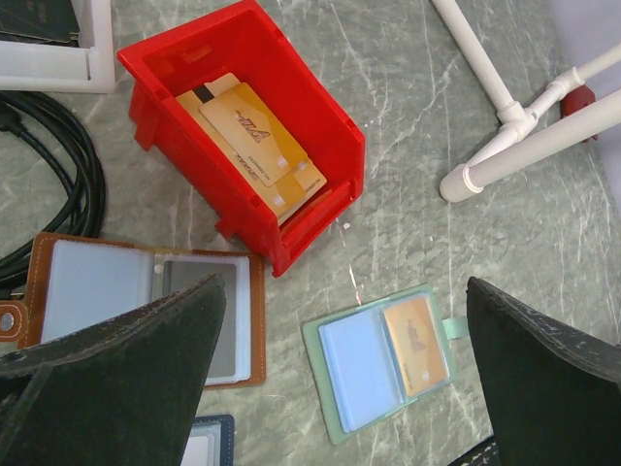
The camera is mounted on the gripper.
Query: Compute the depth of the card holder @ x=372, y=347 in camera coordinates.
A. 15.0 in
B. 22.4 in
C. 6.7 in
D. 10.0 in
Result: A. 15.0 in
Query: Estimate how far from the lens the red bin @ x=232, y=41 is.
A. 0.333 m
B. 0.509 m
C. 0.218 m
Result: A. 0.333 m
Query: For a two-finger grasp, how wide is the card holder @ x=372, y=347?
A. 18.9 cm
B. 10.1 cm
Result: B. 10.1 cm
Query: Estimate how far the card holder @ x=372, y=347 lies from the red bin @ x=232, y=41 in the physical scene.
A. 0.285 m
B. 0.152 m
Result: A. 0.285 m
